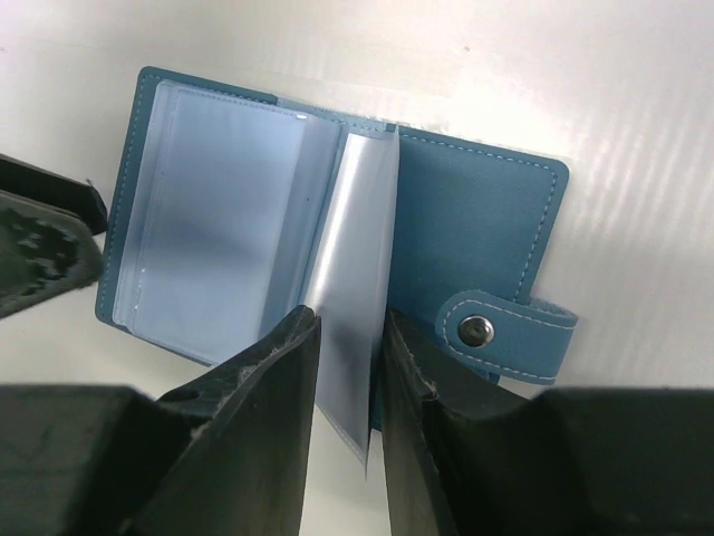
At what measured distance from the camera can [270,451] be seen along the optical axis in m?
0.07

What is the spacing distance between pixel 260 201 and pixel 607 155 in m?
0.11

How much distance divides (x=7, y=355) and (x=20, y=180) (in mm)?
138

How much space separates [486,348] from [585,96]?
0.08 metres

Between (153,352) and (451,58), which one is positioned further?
(153,352)

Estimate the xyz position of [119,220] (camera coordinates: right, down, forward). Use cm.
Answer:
(-9.2, -1.9, 16.6)

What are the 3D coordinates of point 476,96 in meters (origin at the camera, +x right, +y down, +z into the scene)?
(0.039, -0.057, 0.142)

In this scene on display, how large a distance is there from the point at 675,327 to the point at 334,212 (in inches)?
4.43

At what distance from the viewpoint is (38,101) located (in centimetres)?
19.3

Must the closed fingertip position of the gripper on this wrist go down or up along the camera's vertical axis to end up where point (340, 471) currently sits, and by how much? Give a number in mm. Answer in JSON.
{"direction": "down", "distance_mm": 58}

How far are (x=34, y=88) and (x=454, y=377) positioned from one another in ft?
0.73

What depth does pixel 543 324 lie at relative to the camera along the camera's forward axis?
13.0 centimetres

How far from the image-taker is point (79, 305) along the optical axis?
0.20 metres

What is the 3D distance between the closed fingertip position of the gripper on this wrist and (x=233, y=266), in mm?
47

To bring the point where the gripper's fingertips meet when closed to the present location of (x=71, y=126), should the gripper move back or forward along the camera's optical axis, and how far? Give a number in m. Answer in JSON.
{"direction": "forward", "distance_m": 0.040}

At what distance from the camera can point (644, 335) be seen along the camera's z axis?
13.5cm

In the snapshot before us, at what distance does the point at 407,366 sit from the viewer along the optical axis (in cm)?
9.1

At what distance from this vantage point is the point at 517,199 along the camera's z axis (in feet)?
0.45

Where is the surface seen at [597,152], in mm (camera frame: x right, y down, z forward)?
(74, -37, 134)

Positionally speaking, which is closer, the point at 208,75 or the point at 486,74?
the point at 486,74

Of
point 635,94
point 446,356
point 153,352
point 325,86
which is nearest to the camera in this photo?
point 446,356

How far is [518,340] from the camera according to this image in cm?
13.2

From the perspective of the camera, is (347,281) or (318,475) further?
(318,475)

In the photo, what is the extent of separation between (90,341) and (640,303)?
21.9cm

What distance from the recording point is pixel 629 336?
136mm

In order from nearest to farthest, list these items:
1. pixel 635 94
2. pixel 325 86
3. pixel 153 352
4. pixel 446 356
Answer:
pixel 446 356 < pixel 635 94 < pixel 325 86 < pixel 153 352

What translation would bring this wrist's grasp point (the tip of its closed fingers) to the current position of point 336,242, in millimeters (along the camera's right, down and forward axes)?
(-5, -28, 2)
